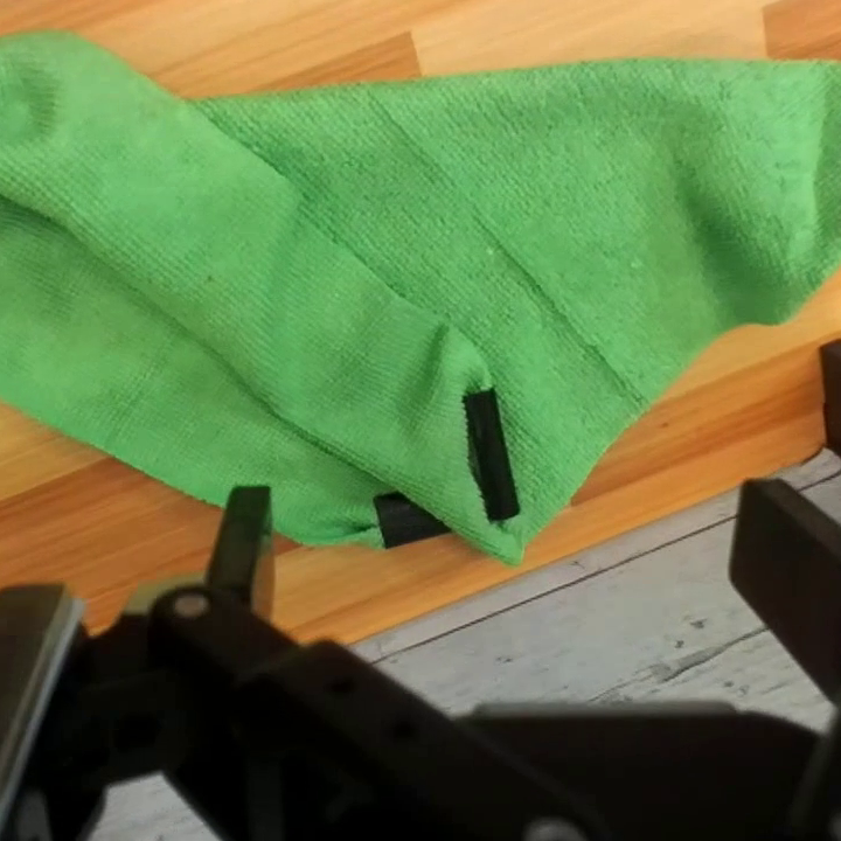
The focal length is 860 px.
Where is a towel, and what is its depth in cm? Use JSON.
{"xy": [175, 279], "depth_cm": 24.4}
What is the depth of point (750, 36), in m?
0.26
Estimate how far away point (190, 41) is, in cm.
24.0
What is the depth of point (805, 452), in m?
0.32
